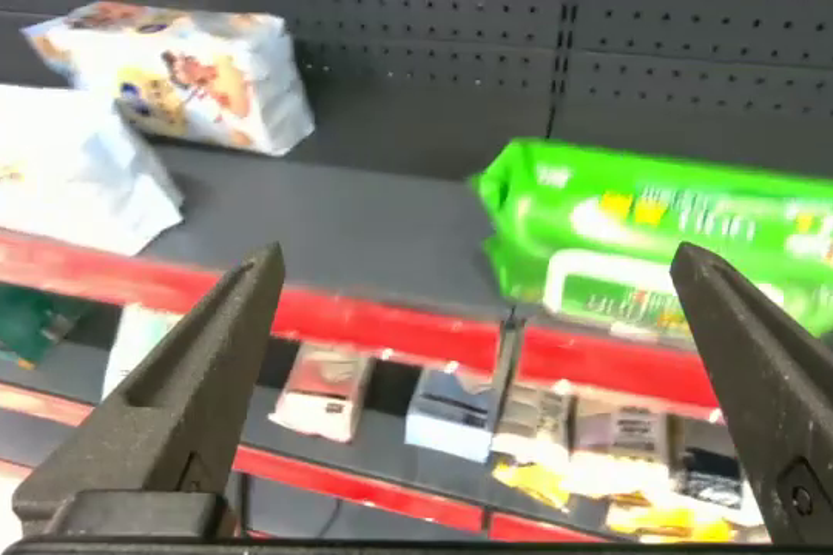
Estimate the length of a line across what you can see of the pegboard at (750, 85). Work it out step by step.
Real span ≈ 4.5 cm
Edges: (748, 113), (752, 65)
Apparent span = √((752 − 748)² + (113 − 65)²) = 48 px
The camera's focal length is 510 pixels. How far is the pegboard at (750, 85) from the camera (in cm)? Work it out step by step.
Depth = focal length × real span ÷ apparent span = 510 × 4.5 ÷ 48 = 47.8 cm
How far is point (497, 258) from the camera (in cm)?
35.2
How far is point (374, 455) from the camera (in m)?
0.710
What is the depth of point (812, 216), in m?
0.251
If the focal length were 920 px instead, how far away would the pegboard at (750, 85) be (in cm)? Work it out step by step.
Depth = focal length × real span ÷ apparent span = 920 × 4.5 ÷ 48 = 86.2 cm
